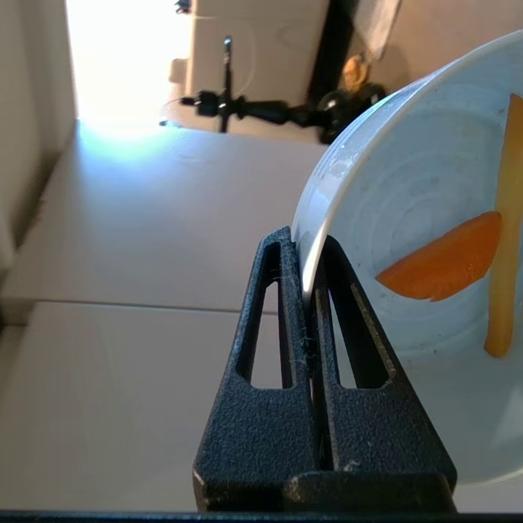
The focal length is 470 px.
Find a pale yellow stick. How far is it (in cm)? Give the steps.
Location: (513, 184)
Edges: (496, 357), (522, 99)
Apparent size = √((522 − 496)² + (357 − 99)²) = 259 px
Physical size ≈ 10.0 cm
Depth = focal length × physical size ÷ apparent size = 470 × 10.0 ÷ 259 = 18.1 cm
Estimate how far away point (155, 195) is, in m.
0.591
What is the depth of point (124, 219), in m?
0.549
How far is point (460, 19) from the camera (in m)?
1.148
